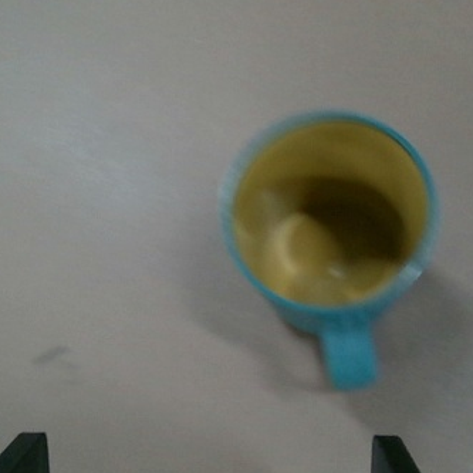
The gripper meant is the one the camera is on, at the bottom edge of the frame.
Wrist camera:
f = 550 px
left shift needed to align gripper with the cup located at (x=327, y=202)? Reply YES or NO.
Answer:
NO
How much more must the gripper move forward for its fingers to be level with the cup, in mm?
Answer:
142 mm
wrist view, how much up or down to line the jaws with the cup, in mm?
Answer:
81 mm up
